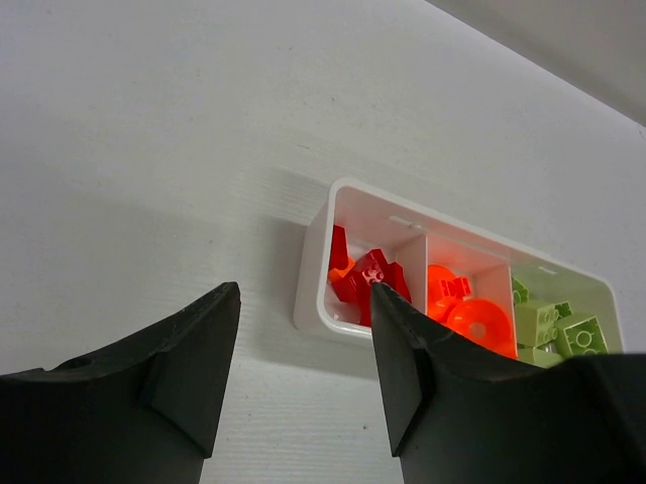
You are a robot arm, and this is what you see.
How far is pixel (101, 365) from me, looking through this camera?
[A] 5 centimetres [B] 7 centimetres
[B]
how far away is pixel (81, 122) from the camera in this shot
[A] 17 centimetres [B] 37 centimetres [C] 25 centimetres
[C]
Is pixel (64, 310) nearer to the point the photo was taken from than pixel (436, 27)?
[A] Yes [B] No
[A]
Can you tell me whether pixel (238, 270) or pixel (596, 323) is closer to the camera?
[A] pixel (596, 323) [B] pixel (238, 270)
[B]
Tell me the distance between the camera and pixel (198, 354).
[A] 7 centimetres [B] 10 centimetres
[B]
